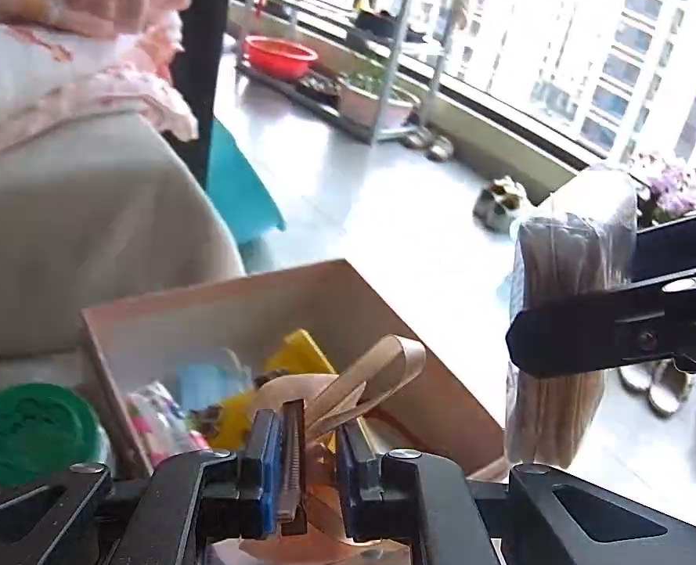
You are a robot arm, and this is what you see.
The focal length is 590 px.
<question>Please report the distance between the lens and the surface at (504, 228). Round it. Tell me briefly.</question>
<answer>I'd estimate 1.8 m.</answer>
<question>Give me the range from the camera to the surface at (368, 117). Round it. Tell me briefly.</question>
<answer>I'd say 2.2 m.</answer>
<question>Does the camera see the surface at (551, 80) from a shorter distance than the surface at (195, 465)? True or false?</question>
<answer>false</answer>
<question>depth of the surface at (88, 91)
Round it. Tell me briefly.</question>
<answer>About 0.4 m from the camera.</answer>
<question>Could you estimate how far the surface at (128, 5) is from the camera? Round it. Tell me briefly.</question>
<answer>The camera is 0.4 m from the surface at (128, 5).</answer>
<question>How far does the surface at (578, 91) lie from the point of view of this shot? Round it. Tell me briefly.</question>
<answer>Estimated at 2.1 m.</answer>
